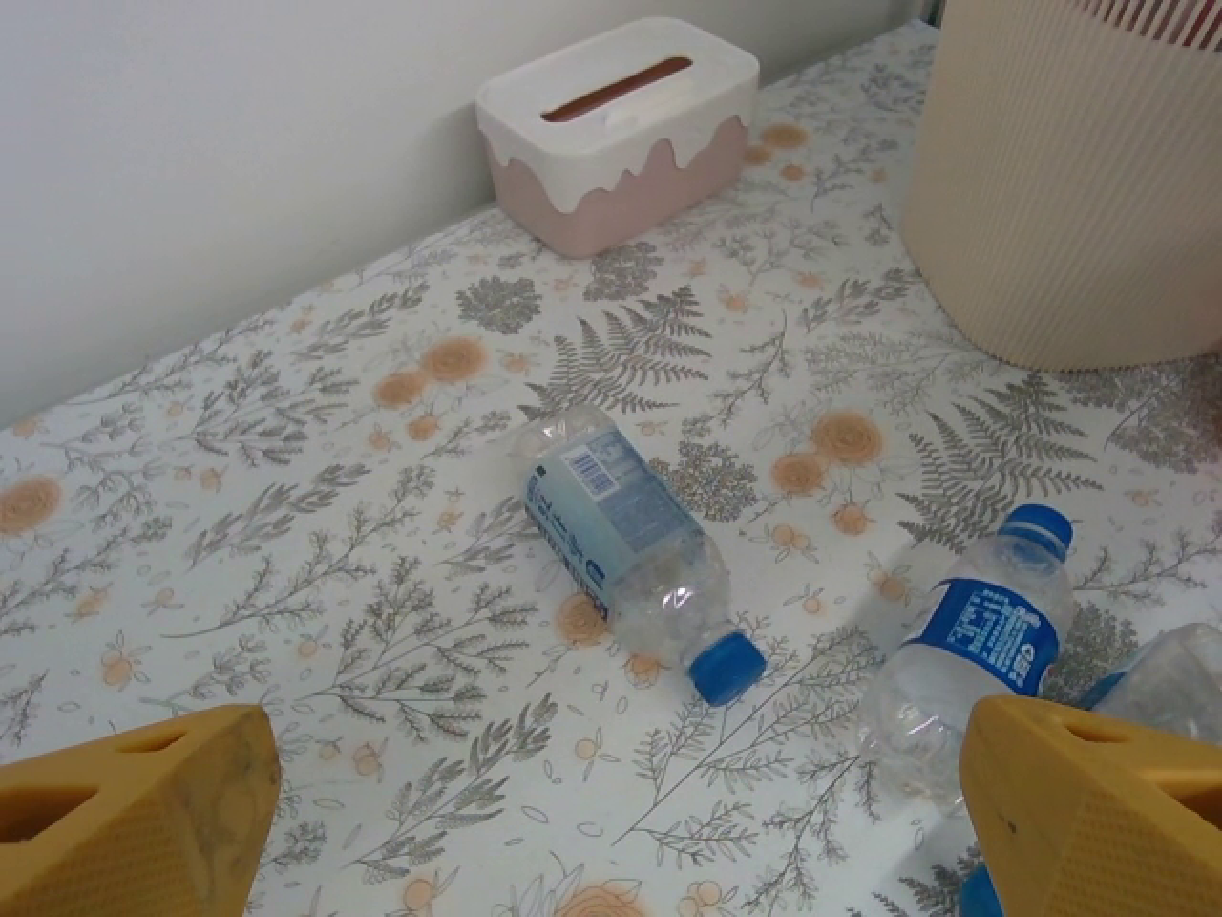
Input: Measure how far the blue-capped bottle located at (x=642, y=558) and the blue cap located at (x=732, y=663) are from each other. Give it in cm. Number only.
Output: 6.0
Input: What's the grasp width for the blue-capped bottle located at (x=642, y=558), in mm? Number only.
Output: 60
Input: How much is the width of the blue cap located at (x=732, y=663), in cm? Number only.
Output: 3.2
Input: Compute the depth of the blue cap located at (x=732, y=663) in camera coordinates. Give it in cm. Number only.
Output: 32.6
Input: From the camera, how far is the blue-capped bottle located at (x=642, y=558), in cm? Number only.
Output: 34.0
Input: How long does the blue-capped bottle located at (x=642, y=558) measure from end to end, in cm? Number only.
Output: 17.5
